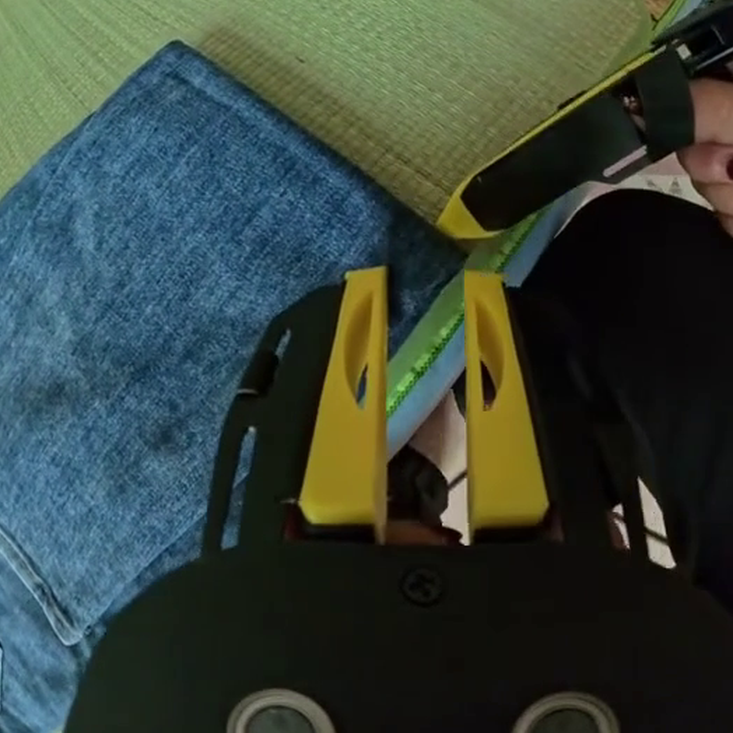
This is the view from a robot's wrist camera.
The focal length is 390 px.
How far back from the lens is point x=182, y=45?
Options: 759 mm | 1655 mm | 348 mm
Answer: 348 mm
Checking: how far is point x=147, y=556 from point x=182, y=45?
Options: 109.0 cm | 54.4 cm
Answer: 54.4 cm
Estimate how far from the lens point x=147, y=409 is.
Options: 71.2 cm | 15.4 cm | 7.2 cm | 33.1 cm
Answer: 33.1 cm
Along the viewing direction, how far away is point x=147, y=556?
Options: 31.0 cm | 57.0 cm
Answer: 31.0 cm
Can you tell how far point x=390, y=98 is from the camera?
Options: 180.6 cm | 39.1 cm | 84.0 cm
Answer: 39.1 cm
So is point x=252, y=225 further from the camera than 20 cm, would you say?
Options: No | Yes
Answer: Yes
